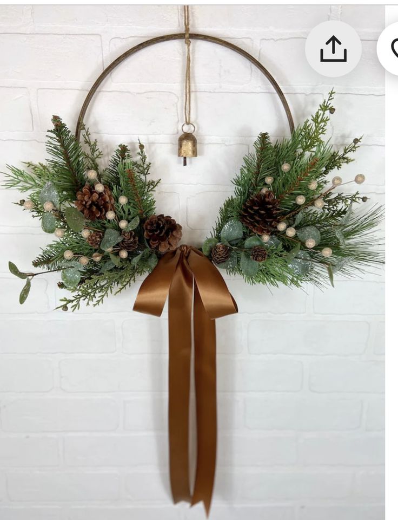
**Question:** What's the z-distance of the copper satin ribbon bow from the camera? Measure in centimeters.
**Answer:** 99.9 cm.

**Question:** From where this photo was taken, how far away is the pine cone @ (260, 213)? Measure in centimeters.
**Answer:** Approximately 90.8 cm.

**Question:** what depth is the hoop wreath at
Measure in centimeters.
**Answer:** Maybe 94.2 cm.

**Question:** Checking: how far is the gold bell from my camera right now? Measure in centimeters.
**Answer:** It's 92.8 cm away.

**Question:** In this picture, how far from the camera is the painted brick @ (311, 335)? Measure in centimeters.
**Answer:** Looks like 105.0 cm.

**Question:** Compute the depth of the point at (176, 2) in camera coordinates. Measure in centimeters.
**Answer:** Estimated at 93.4 cm.

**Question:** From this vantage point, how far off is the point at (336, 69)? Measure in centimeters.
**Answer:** Its depth is about 96.1 cm.

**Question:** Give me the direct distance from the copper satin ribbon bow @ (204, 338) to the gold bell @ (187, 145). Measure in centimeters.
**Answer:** It's about 30.9 cm.

